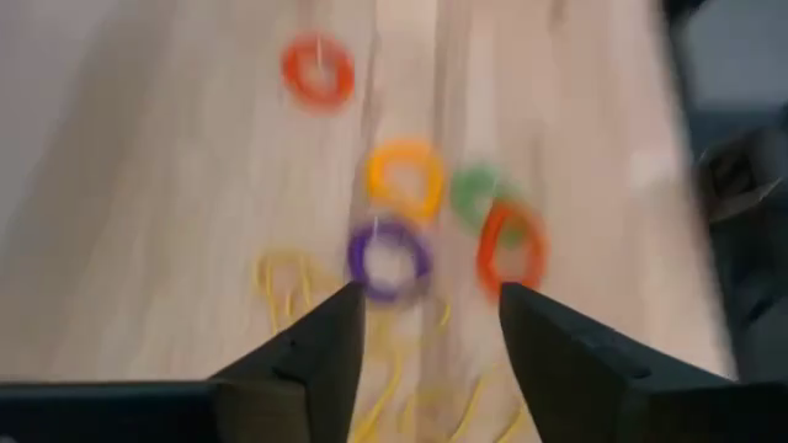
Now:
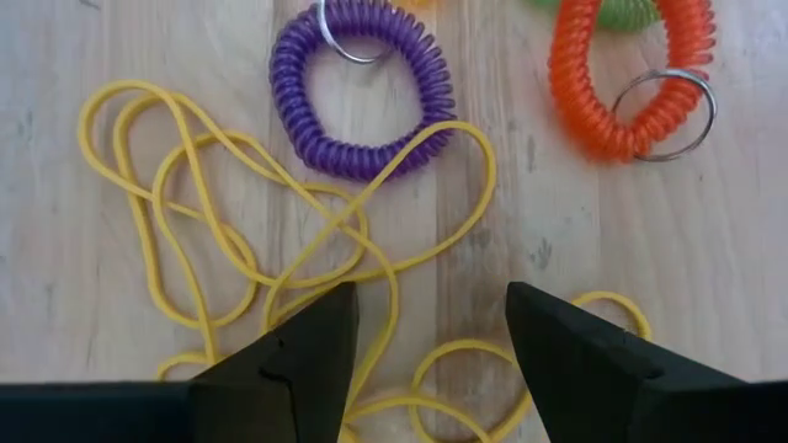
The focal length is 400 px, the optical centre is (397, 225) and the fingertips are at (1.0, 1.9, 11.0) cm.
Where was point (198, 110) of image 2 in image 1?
[312, 264]
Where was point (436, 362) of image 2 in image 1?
[419, 401]
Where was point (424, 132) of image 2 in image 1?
[417, 282]
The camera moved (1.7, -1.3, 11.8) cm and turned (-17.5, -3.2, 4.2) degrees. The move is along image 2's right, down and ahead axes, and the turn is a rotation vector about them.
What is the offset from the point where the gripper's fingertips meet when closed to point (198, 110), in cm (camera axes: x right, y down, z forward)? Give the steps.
Match in image 1: (312, 264)
Lens distortion: small
With the camera's turn undone = (312, 264) rotated by (17.5, 3.2, -4.2) degrees = (333, 146)
Shift in x = 333 − 198 = 135 px
Pixels from centre = 333 − 397 = -64 px
Depth = (focal length × move right − pixels from centre × move ahead) ÷ shift = (400 × 1.7 − (-64) × 11.8) ÷ 135 = (680 − (-755.2)) ÷ 135 = 1435.2 ÷ 135 = 10.6 cm
Right of the camera = (x − centre x) × depth ÷ focal length = (198 − 397) × 10.6 ÷ 400 = -5.3 cm
Down from the camera = (y − centre y) × depth ÷ focal length = (110 − 225) × 10.6 ÷ 400 = -3.0 cm
From the fingertips = (right, down, depth) − fingertips = (-5.3, -3.0, 10.6) − (1.0, 1.9, 11.0) = (-6.3, -4.9, -0.4) cm
Is that point where the fingertips would close? no
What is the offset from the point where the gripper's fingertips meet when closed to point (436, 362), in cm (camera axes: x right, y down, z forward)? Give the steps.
Match in image 1: (419, 401)
Lens distortion: small
With the camera's turn undone = (419, 401) rotated by (17.5, 3.2, -4.2) degrees = (447, 267)
Shift in y = 267 − 362 = -95 px
Pixels from centre = 267 − 225 = 42 px
Depth = (focal length × move down − pixels from centre × move ahead) ÷ shift = (400 × (-1.3) − 42 × 11.8) ÷ (-95) = (-520 − 495.6) ÷ (-95) = -1015.6 ÷ (-95) = 10.7 cm
Right of the camera = (x − centre x) × depth ÷ focal length = (436 − 397) × 10.7 ÷ 400 = 1.0 cm
Down from the camera = (y − centre y) × depth ÷ focal length = (362 − 225) × 10.7 ÷ 400 = 3.7 cm
From the fingertips = (right, down, depth) − fingertips = (1.0, 3.7, 10.7) − (1.0, 1.9, 11.0) = (0.0, 1.8, -0.3) cm
Is that point where the fingertips would close? maybe
